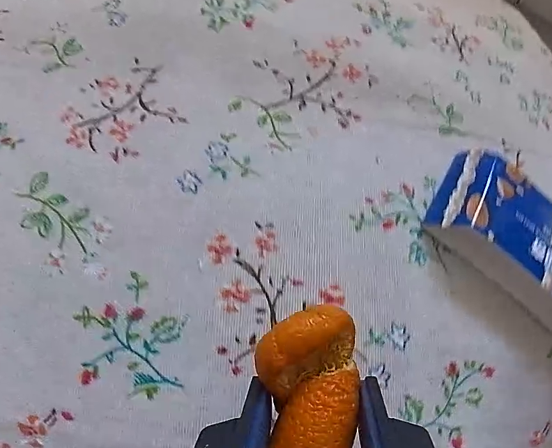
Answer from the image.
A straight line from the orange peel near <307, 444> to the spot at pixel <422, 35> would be 23.8 cm long.
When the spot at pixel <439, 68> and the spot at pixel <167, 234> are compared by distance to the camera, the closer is the spot at pixel <167, 234>.
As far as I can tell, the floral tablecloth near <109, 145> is 16.8 cm from the camera.
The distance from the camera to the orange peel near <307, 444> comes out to 9.6 cm.
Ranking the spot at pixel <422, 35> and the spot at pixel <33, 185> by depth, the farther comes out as the spot at pixel <422, 35>.
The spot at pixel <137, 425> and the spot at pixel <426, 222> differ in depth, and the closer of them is the spot at pixel <137, 425>.
